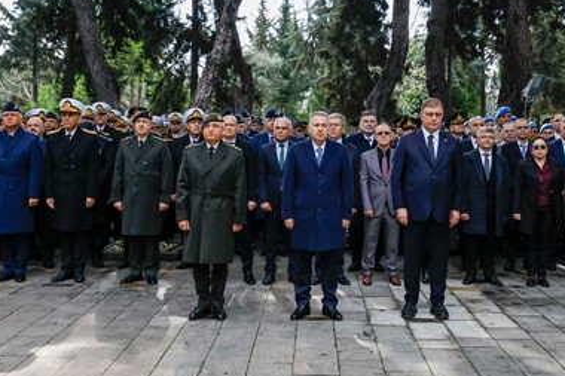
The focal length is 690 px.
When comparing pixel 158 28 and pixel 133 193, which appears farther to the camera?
pixel 158 28

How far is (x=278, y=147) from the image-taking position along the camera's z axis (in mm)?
9052

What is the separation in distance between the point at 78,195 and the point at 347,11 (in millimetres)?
22427

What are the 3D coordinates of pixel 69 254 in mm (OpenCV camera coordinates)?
(-2632, 822, 8716)

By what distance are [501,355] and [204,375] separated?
239 cm

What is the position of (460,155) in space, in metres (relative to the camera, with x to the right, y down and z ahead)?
(1.78, -0.33, 6.76)

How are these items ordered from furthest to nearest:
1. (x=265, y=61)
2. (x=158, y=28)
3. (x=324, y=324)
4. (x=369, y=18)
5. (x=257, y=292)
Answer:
(x=265, y=61), (x=369, y=18), (x=158, y=28), (x=257, y=292), (x=324, y=324)

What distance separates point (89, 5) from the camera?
14922 millimetres

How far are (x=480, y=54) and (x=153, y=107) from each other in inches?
476

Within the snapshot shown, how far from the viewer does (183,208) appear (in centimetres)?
692

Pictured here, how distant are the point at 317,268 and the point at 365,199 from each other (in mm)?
1148

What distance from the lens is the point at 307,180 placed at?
6.88 metres

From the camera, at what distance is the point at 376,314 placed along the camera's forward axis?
700 centimetres

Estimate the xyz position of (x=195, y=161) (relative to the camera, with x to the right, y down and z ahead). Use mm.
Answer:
(-861, -269, 6888)

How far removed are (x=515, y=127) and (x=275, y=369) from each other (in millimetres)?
5676

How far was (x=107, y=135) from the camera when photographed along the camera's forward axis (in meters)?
9.42

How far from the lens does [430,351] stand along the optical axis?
5679 mm

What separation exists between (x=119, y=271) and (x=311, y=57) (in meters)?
28.2

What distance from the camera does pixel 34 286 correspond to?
27.6 ft

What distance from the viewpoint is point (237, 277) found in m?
9.07

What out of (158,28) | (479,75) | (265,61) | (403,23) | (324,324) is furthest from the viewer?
(265,61)

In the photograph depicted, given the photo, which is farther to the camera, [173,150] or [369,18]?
[369,18]
